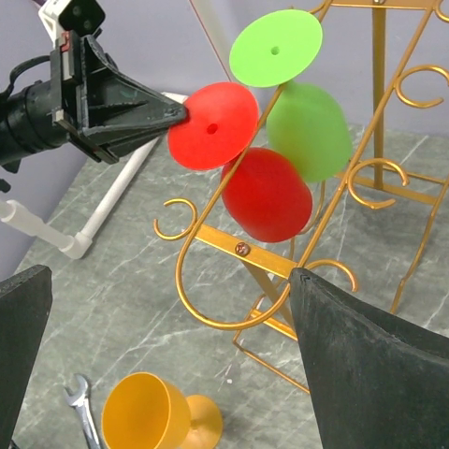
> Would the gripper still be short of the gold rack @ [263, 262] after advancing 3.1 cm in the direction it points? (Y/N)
Y
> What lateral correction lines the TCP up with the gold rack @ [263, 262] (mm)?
Right 55 mm
